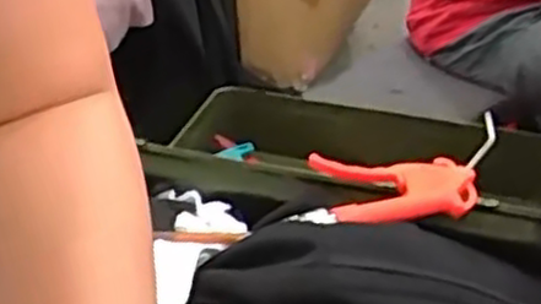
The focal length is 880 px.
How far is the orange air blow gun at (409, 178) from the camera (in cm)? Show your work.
Edge pixels: (309, 167), (494, 124)
Real size ≈ 15.1 cm
Size in pixels = √((494 - 309)² + (167 - 124)²) = 190 px
Distance from the camera = focal length · real size / size in pixels = 880 · 15.1 / 190 = 69.9 cm
